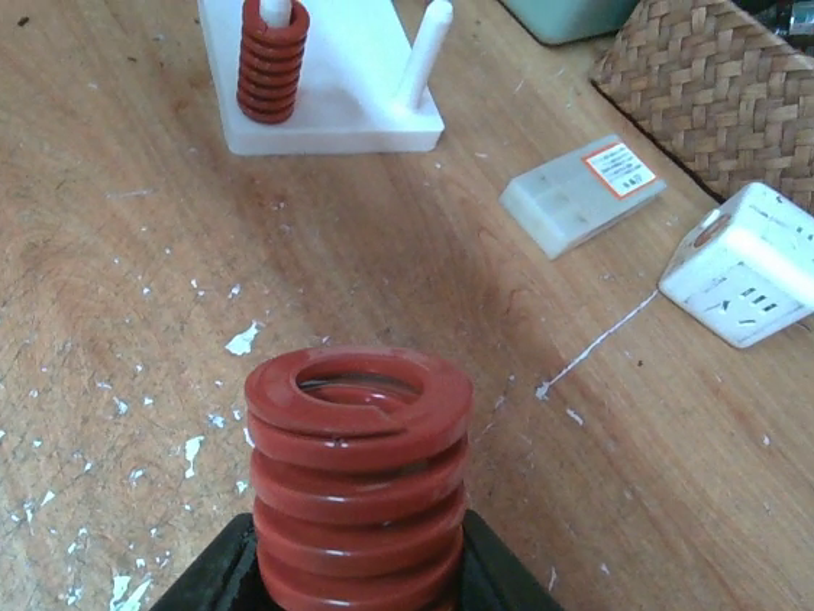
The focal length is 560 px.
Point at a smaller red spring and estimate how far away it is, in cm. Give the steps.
Location: (273, 58)
Endpoints: (239, 60), (299, 63)
Apparent size = sqrt((299 - 239)^2 + (63 - 60)^2) = 60 px
Actual size: about 2.8 cm
Distance from the camera = focal length * actual size / apparent size = 560 * 2.8 / 60 = 26.1 cm
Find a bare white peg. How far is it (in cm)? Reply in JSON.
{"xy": [426, 55], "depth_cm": 28.3}
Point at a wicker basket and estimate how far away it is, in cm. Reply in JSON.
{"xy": [722, 87], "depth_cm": 32.7}
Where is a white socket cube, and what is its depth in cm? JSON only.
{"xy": [750, 268], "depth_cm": 27.1}
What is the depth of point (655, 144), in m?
0.380
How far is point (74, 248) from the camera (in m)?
0.247
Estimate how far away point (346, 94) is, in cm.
31.0
